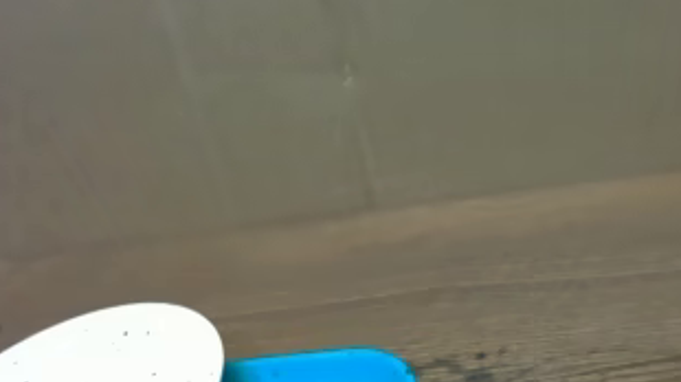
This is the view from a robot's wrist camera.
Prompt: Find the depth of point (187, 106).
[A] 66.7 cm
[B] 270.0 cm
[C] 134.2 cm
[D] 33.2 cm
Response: [A]

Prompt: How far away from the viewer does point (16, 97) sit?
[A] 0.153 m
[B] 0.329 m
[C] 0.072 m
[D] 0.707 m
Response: [D]

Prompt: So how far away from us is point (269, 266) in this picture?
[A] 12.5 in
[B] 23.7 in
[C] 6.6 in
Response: [B]

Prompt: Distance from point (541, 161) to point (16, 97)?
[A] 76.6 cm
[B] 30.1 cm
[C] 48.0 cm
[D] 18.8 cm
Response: [C]

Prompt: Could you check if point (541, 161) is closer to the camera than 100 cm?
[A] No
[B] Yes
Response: [B]

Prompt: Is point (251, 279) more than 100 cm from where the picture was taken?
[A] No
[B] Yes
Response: [A]

